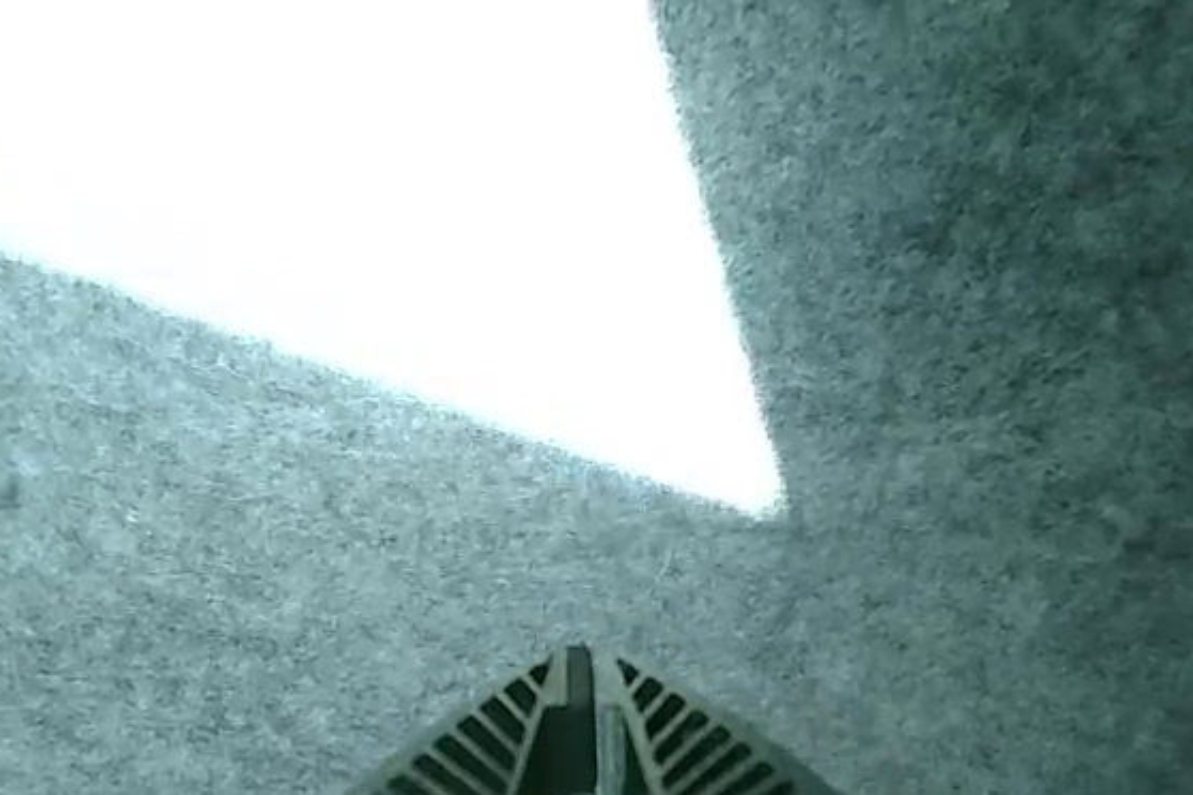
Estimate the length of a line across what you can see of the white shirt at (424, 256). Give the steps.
True span ~ 14.5 cm
Edges: (16, 256), (715, 256)
Span in the image = 715 - 16 = 699 px
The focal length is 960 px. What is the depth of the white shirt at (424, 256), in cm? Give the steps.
Distance = focal length * true span / span in the image = 960 * 14.5 / 699 = 19.9 cm
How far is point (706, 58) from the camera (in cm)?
18.4
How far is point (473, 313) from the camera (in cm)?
20.1
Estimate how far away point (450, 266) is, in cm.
19.8
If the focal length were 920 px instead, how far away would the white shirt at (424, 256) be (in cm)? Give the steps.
Distance = focal length * true span / span in the image = 920 * 14.5 / 699 = 19.1 cm
